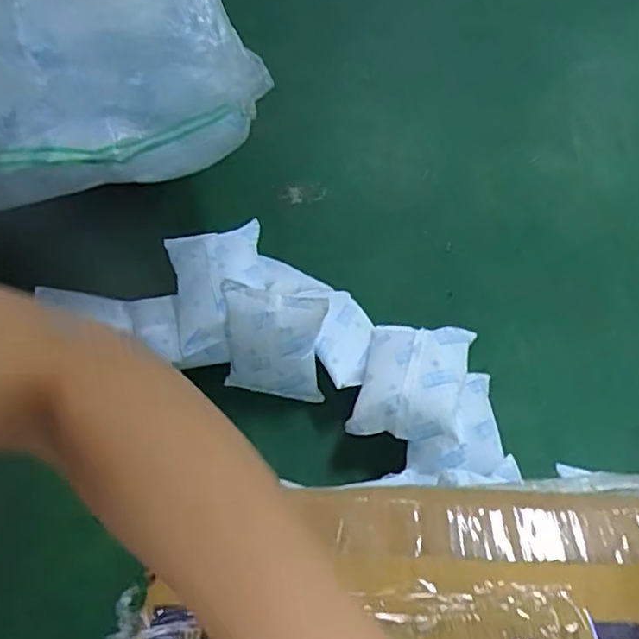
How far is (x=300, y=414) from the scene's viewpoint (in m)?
0.75

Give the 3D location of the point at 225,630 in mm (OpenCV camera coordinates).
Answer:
(-36, 118, 240)

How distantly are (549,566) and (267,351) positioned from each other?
0.41m

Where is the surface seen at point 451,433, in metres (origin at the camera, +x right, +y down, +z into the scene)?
(0.138, 0.119, 0.663)

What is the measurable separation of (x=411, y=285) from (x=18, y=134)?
51.1cm

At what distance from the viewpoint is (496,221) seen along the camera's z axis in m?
1.41

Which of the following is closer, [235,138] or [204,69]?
[204,69]

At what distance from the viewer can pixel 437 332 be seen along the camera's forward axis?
0.73m

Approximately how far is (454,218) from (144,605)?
1.19 meters

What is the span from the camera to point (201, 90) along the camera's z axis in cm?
69.1

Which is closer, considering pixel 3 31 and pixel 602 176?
pixel 3 31

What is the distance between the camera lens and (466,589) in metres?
0.35

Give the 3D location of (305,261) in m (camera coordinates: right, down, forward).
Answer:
(-0.020, -0.083, 0.900)

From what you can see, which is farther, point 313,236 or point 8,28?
point 313,236

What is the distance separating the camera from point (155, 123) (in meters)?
0.69

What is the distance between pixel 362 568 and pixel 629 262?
715mm

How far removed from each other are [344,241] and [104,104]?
14.81 inches

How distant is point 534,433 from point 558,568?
1.417 ft

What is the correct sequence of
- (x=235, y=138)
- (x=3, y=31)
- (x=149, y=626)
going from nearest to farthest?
1. (x=149, y=626)
2. (x=3, y=31)
3. (x=235, y=138)

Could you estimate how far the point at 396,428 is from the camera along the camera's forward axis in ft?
2.17

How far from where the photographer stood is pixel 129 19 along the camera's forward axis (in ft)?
2.06

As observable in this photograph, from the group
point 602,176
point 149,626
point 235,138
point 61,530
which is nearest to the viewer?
point 149,626

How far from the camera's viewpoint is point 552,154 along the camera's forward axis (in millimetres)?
1301
